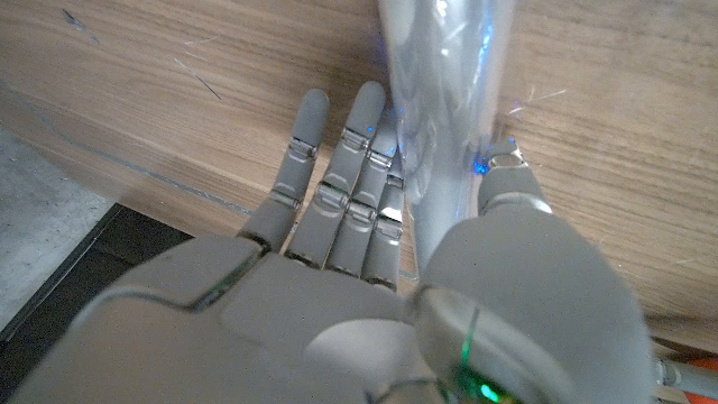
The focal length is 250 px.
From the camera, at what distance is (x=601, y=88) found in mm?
95

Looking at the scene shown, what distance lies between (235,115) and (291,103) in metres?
0.054

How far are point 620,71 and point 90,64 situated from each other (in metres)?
0.332

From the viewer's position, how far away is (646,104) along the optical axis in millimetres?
93

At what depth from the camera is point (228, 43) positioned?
0.139 m

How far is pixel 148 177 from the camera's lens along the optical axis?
316 millimetres

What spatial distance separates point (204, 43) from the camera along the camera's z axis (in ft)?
0.474

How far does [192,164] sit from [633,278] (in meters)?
0.360

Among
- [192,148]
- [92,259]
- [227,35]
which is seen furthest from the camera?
[92,259]

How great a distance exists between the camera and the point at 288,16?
0.118 m

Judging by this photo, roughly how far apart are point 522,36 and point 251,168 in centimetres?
20.2

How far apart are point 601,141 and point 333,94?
12.7 centimetres

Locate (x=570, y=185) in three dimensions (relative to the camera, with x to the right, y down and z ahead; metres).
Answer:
(0.105, -0.012, 0.126)

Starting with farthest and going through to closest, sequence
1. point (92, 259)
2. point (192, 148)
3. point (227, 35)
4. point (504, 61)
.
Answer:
1. point (92, 259)
2. point (192, 148)
3. point (227, 35)
4. point (504, 61)

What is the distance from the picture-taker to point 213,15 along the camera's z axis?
0.429 feet

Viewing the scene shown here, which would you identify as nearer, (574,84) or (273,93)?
(574,84)

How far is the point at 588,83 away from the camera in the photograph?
0.312 ft

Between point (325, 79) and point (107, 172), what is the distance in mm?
412

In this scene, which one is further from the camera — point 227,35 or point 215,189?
point 215,189

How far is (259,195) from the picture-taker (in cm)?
24.5

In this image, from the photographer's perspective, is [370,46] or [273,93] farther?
[273,93]

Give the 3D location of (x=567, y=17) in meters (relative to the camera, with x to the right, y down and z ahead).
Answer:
(0.069, -0.061, 0.085)

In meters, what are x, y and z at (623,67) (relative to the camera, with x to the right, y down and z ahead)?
(0.092, -0.047, 0.089)
